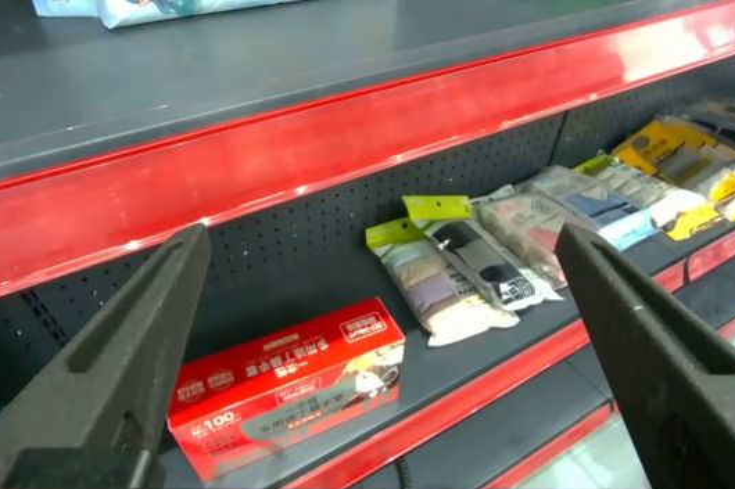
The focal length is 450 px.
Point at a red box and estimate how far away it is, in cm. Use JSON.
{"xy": [290, 381], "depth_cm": 44.6}
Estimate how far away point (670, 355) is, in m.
0.08
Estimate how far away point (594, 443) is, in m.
1.01
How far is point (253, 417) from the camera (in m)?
0.45
